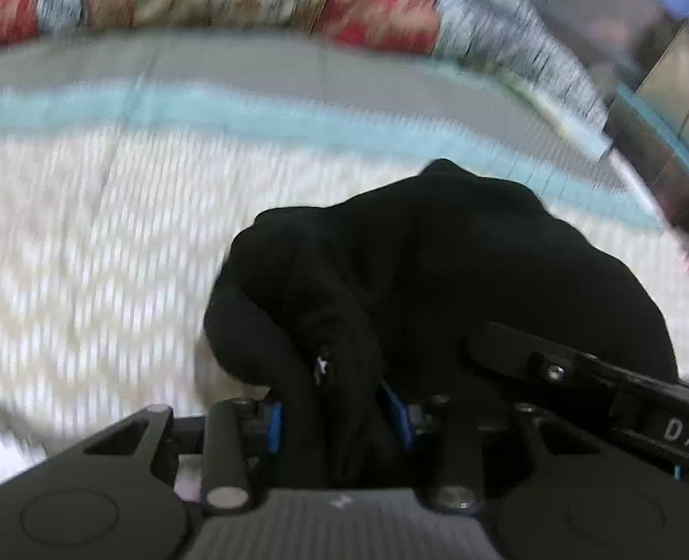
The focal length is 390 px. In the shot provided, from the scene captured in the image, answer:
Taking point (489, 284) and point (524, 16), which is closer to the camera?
point (489, 284)

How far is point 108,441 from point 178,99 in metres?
0.361

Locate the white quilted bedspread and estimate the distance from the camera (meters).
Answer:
[46, 257], 0.189 meters

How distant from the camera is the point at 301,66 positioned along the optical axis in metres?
0.452

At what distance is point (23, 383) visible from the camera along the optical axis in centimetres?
14.7

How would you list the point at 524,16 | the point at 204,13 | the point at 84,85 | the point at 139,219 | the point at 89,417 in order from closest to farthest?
the point at 89,417
the point at 139,219
the point at 84,85
the point at 204,13
the point at 524,16

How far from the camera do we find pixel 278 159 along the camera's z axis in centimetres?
32.6

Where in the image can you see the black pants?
(436,267)

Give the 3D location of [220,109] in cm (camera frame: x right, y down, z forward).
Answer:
(-12.2, -17.1, 34.8)

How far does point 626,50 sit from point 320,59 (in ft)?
2.866

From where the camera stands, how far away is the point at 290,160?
0.330 meters

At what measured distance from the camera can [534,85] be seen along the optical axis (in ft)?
2.129

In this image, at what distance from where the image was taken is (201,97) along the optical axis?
35.0 centimetres

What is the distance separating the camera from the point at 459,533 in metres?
0.049

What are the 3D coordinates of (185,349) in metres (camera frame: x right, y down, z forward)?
(-0.087, 0.038, 0.198)

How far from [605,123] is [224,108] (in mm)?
803

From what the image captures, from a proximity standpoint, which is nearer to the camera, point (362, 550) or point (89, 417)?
point (362, 550)

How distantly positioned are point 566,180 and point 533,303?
432 mm

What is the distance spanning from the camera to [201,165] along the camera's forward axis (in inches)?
11.47
